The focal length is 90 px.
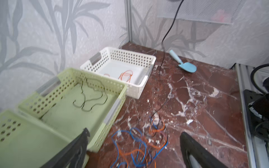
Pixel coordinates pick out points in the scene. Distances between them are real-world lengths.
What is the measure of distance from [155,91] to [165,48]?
43.8cm

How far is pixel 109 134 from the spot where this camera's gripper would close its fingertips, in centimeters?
24.8

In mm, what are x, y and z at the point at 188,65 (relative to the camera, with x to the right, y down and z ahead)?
(302, -95, 526)

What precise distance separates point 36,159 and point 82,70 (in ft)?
0.960

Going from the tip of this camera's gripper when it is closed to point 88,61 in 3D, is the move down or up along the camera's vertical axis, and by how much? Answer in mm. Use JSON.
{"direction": "up", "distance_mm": 151}

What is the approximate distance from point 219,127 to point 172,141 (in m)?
0.168

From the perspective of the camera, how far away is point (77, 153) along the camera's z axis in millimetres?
80

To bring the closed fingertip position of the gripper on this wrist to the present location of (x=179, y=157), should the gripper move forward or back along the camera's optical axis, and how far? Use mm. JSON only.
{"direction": "forward", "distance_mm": 165}

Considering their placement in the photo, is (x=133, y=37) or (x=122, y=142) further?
(x=133, y=37)

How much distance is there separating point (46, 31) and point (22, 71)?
17.1cm

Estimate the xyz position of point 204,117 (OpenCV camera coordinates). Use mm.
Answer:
(250, 113, 335)

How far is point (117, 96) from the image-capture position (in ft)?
1.328

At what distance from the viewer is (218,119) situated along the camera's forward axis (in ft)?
1.077

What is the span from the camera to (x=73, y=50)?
494 millimetres

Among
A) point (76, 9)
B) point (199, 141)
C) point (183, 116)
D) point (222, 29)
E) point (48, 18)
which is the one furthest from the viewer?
point (222, 29)

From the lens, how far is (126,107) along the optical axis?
370 millimetres

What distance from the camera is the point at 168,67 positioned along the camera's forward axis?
1.774 feet

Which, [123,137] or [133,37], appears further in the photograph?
[133,37]

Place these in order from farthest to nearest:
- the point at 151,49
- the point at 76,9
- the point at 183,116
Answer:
the point at 151,49 → the point at 76,9 → the point at 183,116

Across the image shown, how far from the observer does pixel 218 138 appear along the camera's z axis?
0.949 ft

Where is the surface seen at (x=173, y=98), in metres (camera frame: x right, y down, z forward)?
(0.164, 0.059, 0.393)

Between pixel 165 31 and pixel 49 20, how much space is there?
0.636 m

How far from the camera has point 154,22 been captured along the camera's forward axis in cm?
66.4

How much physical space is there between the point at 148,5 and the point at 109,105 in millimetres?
649

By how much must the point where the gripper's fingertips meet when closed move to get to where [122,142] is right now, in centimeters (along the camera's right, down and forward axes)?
(-3.7, 12.0, 19.4)

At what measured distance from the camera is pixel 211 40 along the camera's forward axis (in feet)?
1.786

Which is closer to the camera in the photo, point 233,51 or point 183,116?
point 183,116
